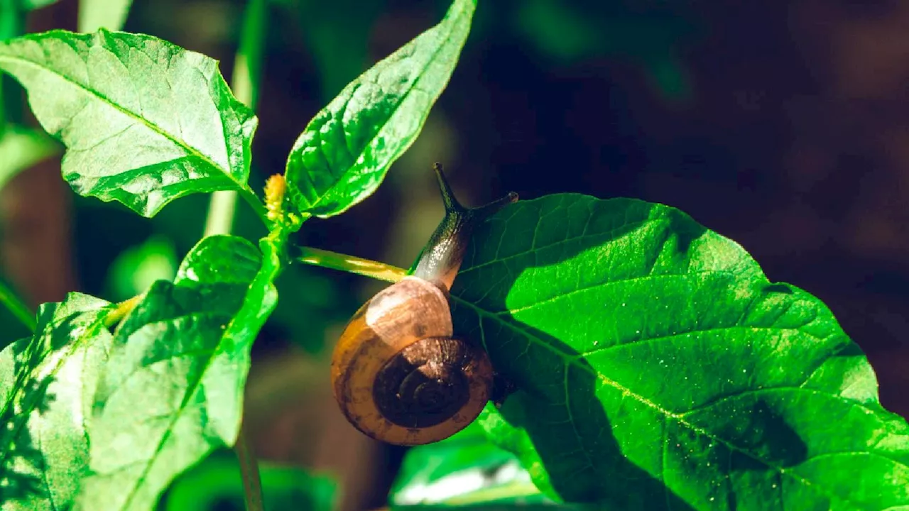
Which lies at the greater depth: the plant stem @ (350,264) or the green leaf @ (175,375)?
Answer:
The plant stem
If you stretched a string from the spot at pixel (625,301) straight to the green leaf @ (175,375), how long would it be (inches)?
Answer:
2.3 inches
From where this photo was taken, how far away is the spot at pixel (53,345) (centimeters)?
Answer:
17.1 centimeters
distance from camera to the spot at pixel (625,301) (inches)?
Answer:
6.7 inches
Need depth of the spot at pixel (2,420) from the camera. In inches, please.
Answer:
6.6 inches
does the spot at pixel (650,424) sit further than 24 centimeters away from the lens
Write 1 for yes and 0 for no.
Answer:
0
